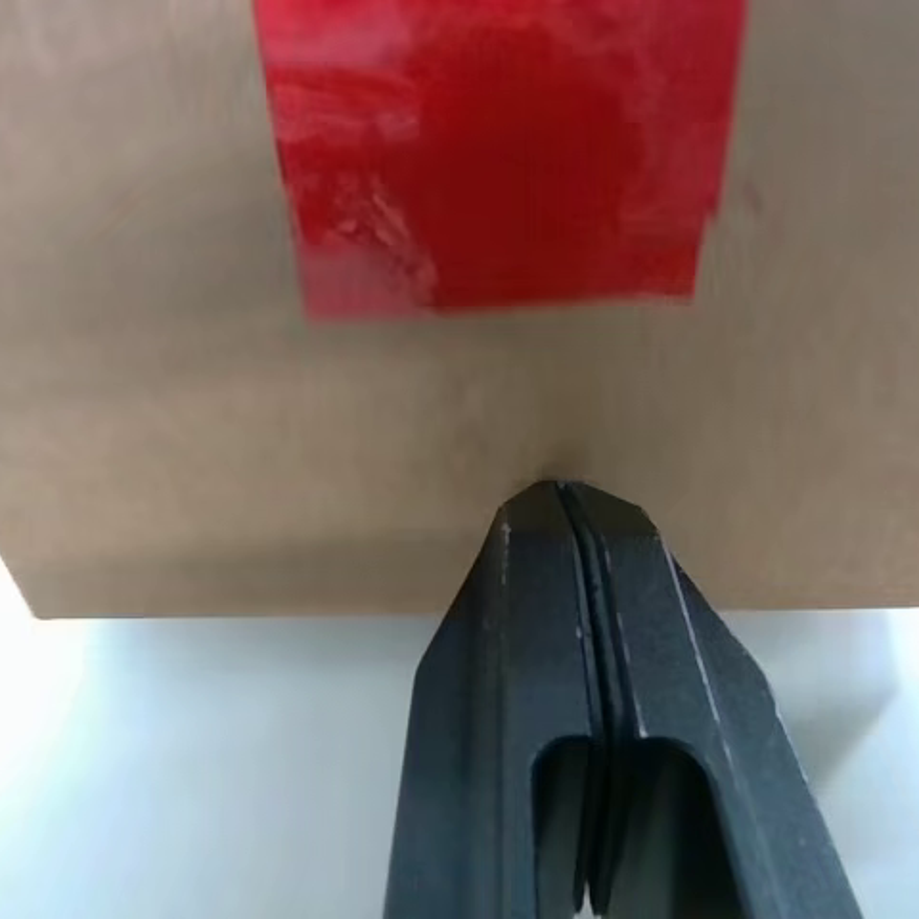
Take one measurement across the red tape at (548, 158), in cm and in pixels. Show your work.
Physical size ≈ 4.1 cm
Edges: (278, 158), (724, 158)
Size in the image = 724 − 278 = 446 px
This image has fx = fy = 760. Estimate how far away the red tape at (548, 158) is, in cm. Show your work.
Depth = focal length × physical size ÷ size in the image = 760 × 4.1 ÷ 446 = 7.0 cm
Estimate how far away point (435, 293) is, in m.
0.076
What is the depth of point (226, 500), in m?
0.091
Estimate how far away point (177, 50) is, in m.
0.064
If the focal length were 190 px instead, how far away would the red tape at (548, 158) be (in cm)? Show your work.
Depth = focal length × physical size ÷ size in the image = 190 × 4.1 ÷ 446 = 1.7 cm
